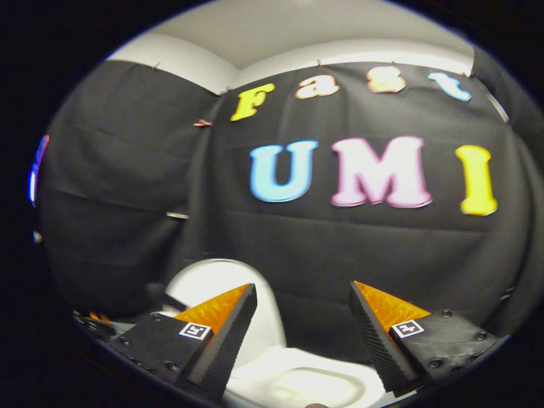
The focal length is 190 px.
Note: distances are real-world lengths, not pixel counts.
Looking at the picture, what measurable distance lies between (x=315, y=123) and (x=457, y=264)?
0.881 meters

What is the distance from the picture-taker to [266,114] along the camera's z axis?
950 mm

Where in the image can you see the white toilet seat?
[288,362]

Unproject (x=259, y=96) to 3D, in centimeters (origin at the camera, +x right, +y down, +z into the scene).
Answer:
(-11.6, -81.3, 103.4)

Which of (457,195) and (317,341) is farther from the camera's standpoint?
(317,341)

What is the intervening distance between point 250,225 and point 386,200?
582mm

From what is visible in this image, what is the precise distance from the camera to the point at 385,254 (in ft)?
1.677

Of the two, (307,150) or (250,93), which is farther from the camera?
(250,93)

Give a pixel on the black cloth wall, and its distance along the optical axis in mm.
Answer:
(333, 249), 613 mm

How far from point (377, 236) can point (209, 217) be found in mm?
852

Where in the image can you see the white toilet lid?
[208,280]

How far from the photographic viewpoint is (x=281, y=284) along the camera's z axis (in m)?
0.700

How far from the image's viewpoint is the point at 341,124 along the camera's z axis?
2.255ft

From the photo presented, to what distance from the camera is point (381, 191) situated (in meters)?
0.553

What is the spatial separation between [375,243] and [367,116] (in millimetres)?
596

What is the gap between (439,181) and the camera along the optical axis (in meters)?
0.441

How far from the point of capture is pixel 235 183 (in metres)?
0.939

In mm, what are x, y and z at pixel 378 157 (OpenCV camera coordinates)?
(381, -203, 578)

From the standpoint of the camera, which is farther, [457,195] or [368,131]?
[368,131]

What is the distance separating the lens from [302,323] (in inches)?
23.97
